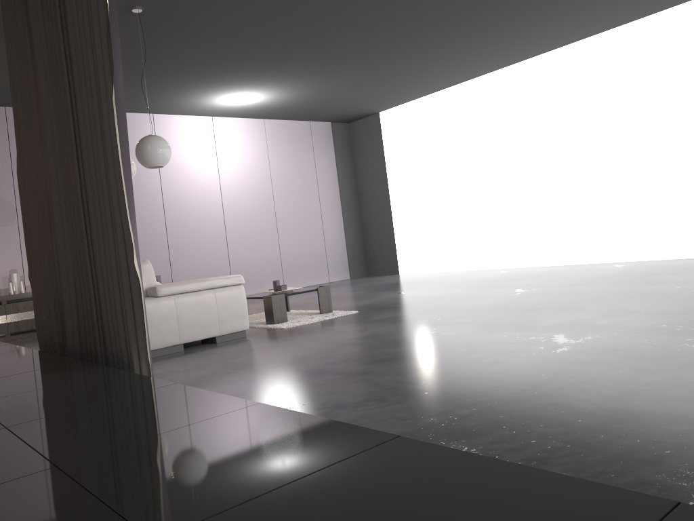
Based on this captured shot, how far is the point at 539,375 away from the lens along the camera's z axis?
2.66 m

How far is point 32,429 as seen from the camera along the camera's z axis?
1.59 metres

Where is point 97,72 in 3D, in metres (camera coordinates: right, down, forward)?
(-1.12, -0.71, 2.69)

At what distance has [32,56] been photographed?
3562 mm

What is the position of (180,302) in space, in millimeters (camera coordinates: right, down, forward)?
(-1306, 560, 4712)

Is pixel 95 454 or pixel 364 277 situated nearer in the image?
pixel 95 454

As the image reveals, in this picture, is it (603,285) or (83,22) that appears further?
(603,285)

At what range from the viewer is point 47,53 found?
328 centimetres

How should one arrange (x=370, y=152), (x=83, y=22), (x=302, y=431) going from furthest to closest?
(x=370, y=152) → (x=83, y=22) → (x=302, y=431)

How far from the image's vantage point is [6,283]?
25.2 feet

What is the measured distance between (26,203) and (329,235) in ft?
24.4

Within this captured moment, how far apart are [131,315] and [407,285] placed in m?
5.89

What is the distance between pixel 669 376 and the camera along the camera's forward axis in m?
2.40

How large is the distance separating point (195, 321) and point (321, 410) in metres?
2.50

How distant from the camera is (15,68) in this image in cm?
385

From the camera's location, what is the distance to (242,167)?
33.1ft

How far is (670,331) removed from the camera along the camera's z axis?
3.25 m

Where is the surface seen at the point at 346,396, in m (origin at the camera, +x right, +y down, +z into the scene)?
(0.00, 0.75, 2.71)

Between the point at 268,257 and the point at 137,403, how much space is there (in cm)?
852

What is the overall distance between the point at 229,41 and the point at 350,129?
541 cm

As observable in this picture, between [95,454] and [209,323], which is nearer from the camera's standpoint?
[95,454]

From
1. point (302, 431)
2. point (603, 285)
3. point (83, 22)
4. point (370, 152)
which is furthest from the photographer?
point (370, 152)

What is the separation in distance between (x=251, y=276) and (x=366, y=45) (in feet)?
14.7
